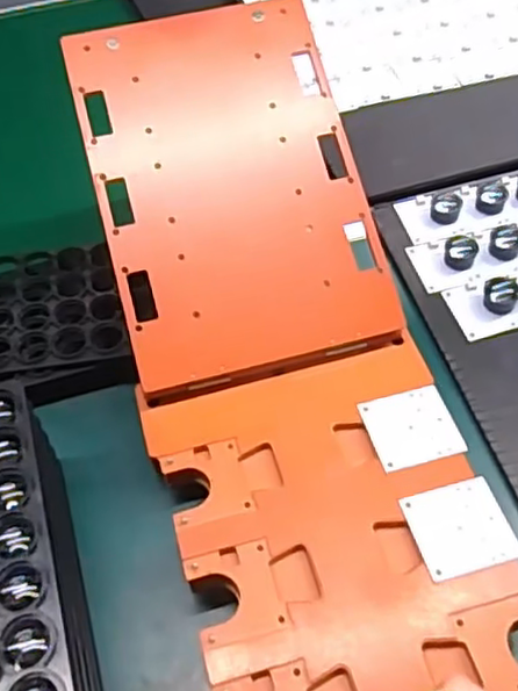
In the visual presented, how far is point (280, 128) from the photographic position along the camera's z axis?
45.4 centimetres

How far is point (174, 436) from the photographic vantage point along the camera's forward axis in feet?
1.368

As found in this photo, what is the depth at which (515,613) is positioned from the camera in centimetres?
35.8

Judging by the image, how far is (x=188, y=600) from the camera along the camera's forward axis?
0.403 metres

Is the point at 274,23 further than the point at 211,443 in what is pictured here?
Yes

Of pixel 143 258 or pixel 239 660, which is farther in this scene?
pixel 143 258

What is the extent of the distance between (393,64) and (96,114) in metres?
0.319

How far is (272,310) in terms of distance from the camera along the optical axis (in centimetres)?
43.3

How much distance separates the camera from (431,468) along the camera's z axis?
40.1 centimetres

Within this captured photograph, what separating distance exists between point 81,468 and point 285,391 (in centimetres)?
13.1

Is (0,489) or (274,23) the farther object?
(274,23)

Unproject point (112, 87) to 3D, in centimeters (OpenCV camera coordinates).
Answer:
(-9.1, -16.0, 44.6)

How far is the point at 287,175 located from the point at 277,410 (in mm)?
144

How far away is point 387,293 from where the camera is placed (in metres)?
0.442

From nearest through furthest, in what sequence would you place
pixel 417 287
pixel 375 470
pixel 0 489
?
pixel 0 489, pixel 375 470, pixel 417 287

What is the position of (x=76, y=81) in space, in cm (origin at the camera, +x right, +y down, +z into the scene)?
(-11.4, -16.4, 44.4)

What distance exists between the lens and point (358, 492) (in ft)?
1.298

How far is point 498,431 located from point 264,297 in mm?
161

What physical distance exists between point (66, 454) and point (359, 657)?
0.204m

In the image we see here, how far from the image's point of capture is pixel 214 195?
0.442 m

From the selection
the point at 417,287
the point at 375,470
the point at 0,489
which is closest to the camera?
the point at 0,489

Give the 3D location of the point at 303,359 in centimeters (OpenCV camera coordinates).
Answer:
(2.6, 0.8, 43.6)

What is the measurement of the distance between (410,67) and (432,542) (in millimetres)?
436
